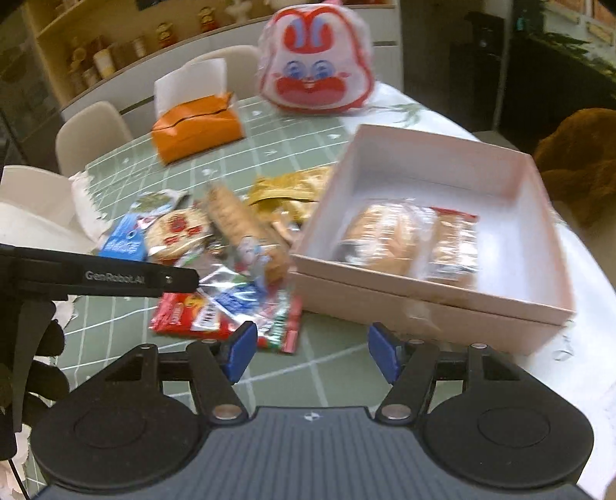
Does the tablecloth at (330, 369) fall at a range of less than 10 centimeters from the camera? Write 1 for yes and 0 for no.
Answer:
0
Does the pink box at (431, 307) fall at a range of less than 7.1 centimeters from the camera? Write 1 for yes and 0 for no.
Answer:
0
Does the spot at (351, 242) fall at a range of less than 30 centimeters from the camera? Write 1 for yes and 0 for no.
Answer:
1
